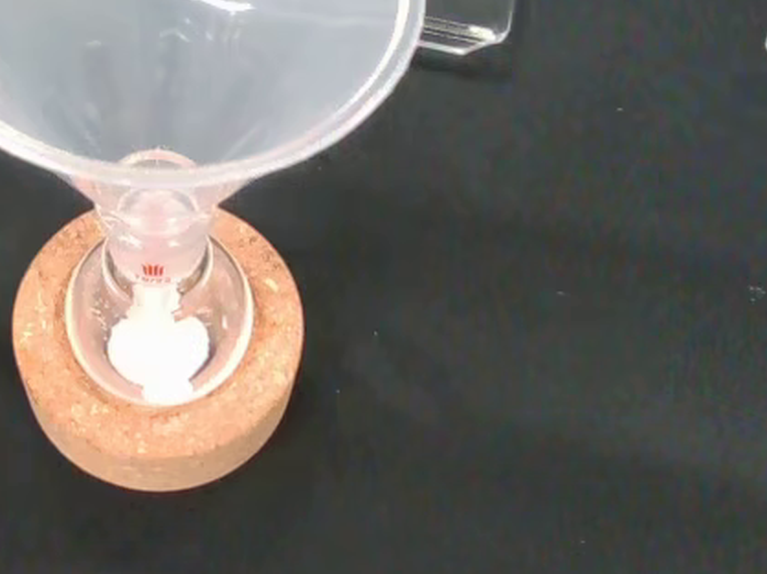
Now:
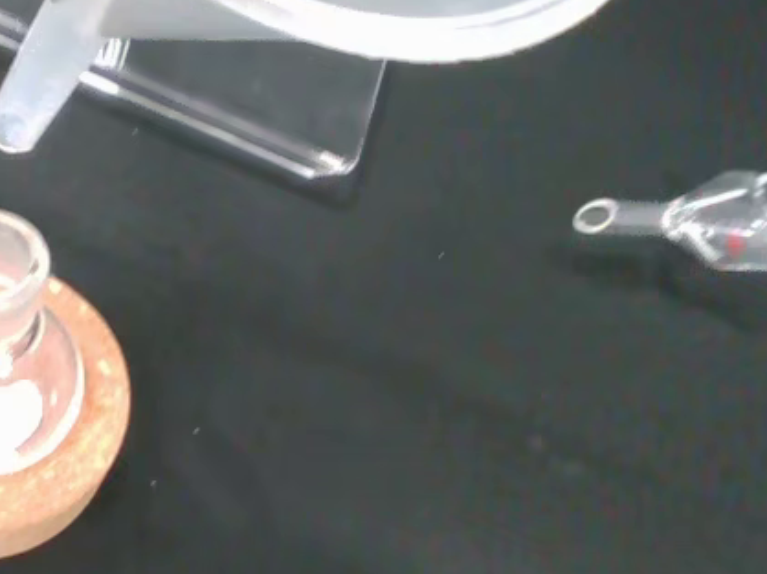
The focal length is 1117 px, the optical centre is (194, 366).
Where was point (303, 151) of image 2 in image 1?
[451, 27]
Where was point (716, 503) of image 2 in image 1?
out of view
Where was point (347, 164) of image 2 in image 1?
[500, 31]
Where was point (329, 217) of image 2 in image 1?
[487, 91]
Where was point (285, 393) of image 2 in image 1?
[464, 282]
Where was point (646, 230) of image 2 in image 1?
out of view
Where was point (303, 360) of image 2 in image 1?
[479, 245]
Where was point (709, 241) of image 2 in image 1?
out of view
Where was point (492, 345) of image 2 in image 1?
[688, 195]
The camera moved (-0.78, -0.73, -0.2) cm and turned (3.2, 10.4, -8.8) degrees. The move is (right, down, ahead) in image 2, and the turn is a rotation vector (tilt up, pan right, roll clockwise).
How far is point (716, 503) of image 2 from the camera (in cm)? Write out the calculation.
In image 1: out of view, so can't triangulate
Estimated depth ≈ 38.7 cm
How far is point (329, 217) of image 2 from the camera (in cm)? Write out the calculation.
In image 1: (487, 91)
Lens distortion: small
Without the rotation = (487, 91) rotated by (-3.2, -10.4, 8.8) degrees = (309, 195)
Shift in y = 195 − 217 = -22 px
Pixels from centre = 195 − 366 = -171 px
Depth = (focal length × move down − pixels from centre × move ahead) ÷ shift = (1117 × (-0.73) − (-171) × (-0.2)) ÷ (-22) = (-815.41 − 34.2) ÷ (-22) = -849.61 ÷ (-22) = 38.6 cm
